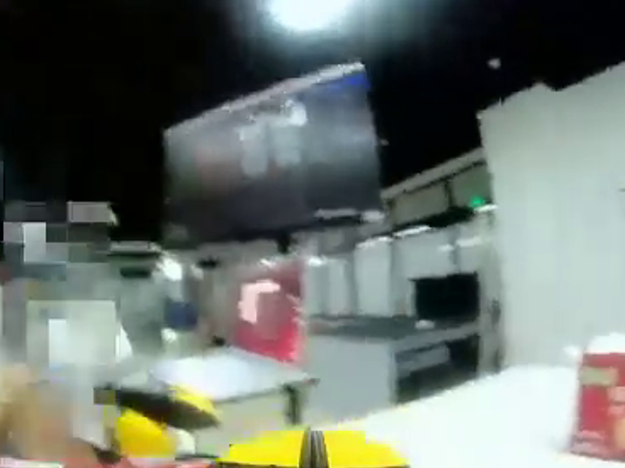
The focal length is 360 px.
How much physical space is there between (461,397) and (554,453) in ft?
1.332

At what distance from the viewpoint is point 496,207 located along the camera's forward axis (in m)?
2.608

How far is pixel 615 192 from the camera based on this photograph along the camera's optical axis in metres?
1.843

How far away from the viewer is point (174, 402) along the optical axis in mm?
231

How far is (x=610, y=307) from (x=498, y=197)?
4.087ft

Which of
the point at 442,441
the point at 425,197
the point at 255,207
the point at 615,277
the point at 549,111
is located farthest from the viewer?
the point at 425,197

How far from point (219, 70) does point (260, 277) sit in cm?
191.8

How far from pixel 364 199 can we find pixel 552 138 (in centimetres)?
234.4

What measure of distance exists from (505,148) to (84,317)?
117.46 inches

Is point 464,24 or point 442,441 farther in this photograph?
point 464,24

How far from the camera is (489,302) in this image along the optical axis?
2349mm

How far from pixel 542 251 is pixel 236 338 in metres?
2.288

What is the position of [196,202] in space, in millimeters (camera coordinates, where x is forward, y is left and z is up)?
(871, 292, 81)

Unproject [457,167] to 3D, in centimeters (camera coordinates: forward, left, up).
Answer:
(371.4, -160.0, 76.1)

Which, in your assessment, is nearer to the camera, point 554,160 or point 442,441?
point 442,441

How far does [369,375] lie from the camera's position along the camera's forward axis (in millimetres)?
2244

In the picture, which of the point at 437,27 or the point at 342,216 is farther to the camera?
the point at 437,27

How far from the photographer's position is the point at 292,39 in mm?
2023

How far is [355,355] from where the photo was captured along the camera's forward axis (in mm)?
2348

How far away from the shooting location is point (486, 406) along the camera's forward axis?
2.262ft

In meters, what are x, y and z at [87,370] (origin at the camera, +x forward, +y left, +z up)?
(0.239, 0.187, -0.109)

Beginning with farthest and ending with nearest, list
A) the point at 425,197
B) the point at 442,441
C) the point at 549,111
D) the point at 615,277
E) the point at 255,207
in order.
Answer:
the point at 425,197 > the point at 549,111 > the point at 615,277 > the point at 255,207 > the point at 442,441

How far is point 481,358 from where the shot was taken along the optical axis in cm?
231.1
